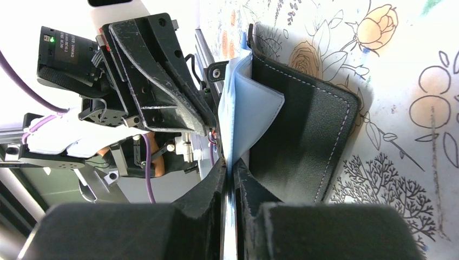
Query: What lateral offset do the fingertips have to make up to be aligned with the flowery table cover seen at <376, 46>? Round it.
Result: Right: 6 centimetres
